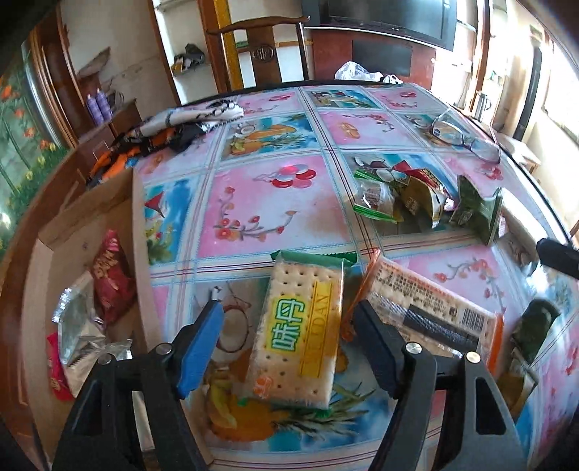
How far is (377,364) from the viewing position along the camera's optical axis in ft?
0.246

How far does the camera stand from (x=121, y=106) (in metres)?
0.958

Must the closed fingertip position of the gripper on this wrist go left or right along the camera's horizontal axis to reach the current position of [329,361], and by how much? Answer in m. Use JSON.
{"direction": "right", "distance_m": 0.021}

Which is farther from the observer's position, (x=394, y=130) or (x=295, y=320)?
(x=394, y=130)

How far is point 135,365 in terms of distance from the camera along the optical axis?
0.202ft

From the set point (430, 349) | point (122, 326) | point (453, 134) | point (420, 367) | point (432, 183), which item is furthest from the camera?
point (453, 134)

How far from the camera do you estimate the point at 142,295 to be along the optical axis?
0.121 meters

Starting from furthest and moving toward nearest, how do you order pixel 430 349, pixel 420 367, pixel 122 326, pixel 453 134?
pixel 453 134 → pixel 122 326 → pixel 430 349 → pixel 420 367

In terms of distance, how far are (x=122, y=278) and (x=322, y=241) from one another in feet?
0.536

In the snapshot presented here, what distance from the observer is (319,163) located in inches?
9.19

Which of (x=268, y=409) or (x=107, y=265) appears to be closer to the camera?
(x=268, y=409)

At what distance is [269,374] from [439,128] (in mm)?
389

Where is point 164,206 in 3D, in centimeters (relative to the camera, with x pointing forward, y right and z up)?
(22.2, -14.0, 4.2)

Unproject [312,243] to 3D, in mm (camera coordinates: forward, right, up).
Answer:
(174, 19, 0)

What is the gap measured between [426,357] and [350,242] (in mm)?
117

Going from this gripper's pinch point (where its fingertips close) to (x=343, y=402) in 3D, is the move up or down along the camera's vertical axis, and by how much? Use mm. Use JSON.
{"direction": "down", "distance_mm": 60}

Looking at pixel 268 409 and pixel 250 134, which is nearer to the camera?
pixel 268 409

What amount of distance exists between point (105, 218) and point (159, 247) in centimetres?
11.3

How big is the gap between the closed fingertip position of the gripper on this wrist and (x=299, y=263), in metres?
0.025

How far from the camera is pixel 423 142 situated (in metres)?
0.260

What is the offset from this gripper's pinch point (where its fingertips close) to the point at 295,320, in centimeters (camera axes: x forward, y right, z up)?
(-1.3, 0.4, -0.7)

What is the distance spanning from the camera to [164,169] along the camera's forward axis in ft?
0.892

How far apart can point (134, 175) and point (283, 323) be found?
0.719ft

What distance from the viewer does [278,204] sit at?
0.666ft

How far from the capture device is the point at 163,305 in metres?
0.153

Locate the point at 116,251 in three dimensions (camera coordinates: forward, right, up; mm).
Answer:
(149, -147, -6)

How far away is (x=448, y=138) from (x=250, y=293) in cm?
35.6
